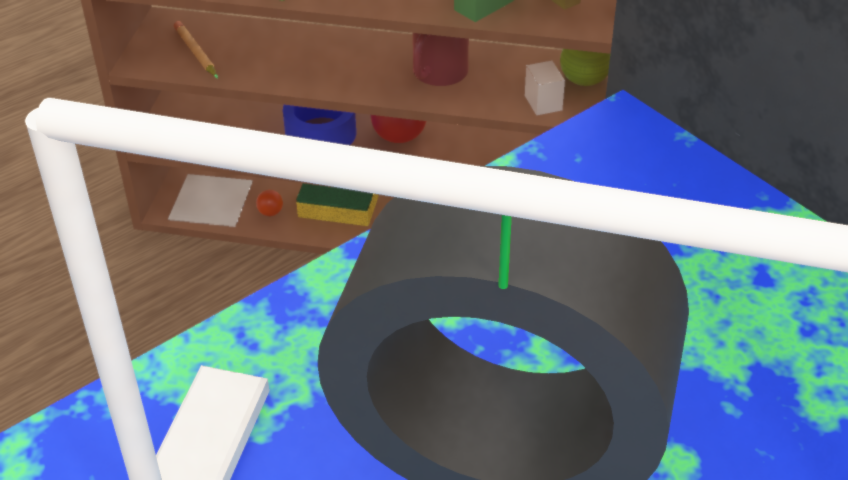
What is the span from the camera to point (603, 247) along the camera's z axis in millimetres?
360

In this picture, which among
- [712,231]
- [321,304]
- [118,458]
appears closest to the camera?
[712,231]

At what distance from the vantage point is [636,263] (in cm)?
36.5

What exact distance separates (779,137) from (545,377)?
0.242 m

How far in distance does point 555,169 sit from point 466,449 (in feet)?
0.849

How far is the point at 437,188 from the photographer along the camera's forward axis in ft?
1.037

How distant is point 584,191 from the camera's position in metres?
0.310

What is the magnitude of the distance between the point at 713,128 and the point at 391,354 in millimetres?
303

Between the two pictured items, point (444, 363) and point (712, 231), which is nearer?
point (712, 231)

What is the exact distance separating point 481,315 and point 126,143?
10.7 cm

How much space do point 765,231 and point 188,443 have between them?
0.283 m

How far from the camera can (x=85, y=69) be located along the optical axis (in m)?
2.265

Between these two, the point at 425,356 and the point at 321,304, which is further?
the point at 321,304

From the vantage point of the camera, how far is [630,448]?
374mm

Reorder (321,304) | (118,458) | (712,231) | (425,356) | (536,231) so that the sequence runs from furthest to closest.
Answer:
(321,304) > (118,458) > (425,356) > (536,231) > (712,231)

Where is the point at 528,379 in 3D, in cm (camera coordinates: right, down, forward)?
(3.6, 4.8, 43.4)

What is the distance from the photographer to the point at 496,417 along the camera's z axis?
423 mm

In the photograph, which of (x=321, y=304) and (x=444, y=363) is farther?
(x=321, y=304)

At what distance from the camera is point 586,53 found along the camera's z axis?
1680mm

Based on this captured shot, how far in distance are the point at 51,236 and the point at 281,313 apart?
4.827 ft

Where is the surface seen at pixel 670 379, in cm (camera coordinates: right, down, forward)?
(7.1, 4.0, 36.4)

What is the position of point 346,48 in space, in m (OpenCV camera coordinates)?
(-0.110, -0.273, 1.796)

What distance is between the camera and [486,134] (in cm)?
187.6
